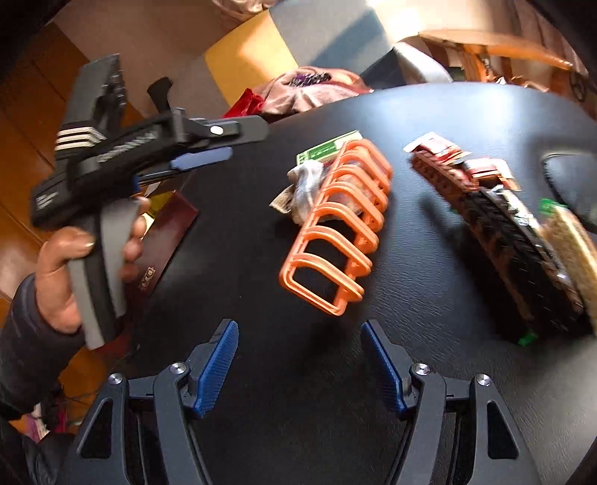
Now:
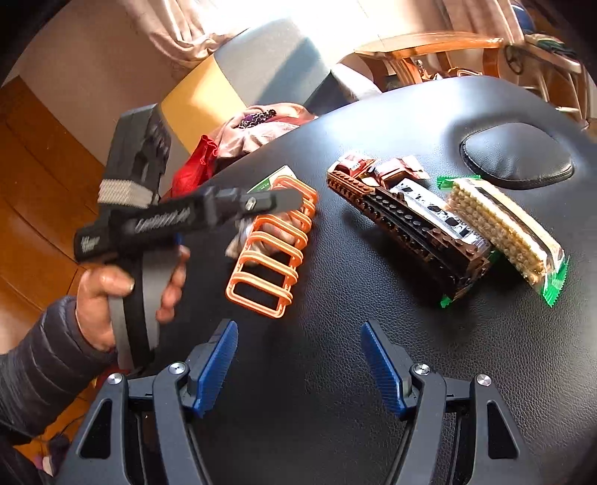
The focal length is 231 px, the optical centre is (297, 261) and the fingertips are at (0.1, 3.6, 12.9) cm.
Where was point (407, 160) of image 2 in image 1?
[496, 163]
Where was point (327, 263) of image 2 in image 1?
[400, 258]
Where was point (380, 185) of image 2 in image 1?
[476, 185]
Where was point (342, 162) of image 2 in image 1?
[425, 143]
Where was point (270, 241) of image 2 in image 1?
[346, 218]
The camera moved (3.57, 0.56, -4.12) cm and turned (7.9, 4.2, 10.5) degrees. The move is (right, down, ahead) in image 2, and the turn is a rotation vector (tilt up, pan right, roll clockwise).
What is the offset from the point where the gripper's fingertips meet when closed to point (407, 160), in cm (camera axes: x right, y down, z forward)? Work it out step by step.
Same point in image 1: (496, 163)
Lens distortion: too large to triangulate
Depth by eye ≈ 19.1 cm
Right of the camera ≈ 10.7 cm
Down from the camera ≈ -9.9 cm
From the fingertips = (right, down, depth) − fingertips = (10.7, -9.9, 19.1) − (0.1, 3.6, 12.9) = (10.6, -13.5, 6.2) cm
Is that point where the fingertips would close? no
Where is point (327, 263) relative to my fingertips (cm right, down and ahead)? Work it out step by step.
Same point in image 1: (400, 258)
Lens distortion: too large to triangulate
Depth by eye ≈ 19.4 cm
Right of the camera = (x − centre x) × depth / focal length = (327 − 297) × 19.4 / 231 = 2.5 cm
Down from the camera = (y − centre y) × depth / focal length = (263 − 261) × 19.4 / 231 = 0.2 cm
From the fingertips = (right, down, depth) − fingertips = (2.5, 0.2, 19.4) − (0.1, 3.6, 12.9) = (2.4, -3.4, 6.5) cm
Is that point where the fingertips would close? no
